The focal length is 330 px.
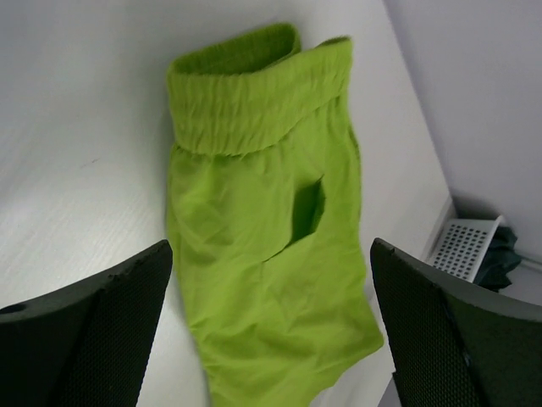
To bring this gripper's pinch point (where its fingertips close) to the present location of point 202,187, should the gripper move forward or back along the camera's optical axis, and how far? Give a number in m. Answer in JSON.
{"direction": "forward", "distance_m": 0.086}

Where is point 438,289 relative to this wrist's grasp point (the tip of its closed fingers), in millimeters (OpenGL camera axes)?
(48, -6, 59)

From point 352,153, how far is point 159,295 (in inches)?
10.26

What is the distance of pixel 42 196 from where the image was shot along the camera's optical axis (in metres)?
0.210

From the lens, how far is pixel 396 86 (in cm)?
46.2

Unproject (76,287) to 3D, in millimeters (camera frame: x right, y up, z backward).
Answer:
(-55, -24, -95)

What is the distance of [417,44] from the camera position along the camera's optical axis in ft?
1.403

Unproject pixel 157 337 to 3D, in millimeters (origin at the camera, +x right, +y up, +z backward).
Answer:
(-101, -119, -300)

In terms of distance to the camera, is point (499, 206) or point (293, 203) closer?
point (293, 203)

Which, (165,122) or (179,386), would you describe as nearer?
(165,122)

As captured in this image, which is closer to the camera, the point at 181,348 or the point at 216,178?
the point at 216,178

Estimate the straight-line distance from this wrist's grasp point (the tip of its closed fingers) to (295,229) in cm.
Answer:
19.4

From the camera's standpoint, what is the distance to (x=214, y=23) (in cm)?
25.5

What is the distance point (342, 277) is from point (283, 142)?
258 mm

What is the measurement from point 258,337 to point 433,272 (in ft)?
0.946

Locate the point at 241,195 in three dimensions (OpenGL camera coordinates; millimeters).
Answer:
(-21, 7, -247)

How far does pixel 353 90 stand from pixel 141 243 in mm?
294

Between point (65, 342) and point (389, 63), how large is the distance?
0.462m

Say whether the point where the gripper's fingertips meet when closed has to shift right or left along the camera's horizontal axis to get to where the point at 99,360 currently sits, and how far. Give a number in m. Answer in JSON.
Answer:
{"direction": "left", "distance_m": 0.044}

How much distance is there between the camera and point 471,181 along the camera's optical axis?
656 mm

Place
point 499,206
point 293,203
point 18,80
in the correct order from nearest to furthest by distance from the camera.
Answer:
point 18,80, point 293,203, point 499,206

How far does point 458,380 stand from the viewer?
0.264ft

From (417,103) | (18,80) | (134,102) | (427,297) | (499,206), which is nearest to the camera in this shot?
(427,297)

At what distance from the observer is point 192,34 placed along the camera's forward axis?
24.6 cm

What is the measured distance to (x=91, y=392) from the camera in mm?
86

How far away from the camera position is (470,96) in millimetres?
459

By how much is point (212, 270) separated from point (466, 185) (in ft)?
2.023
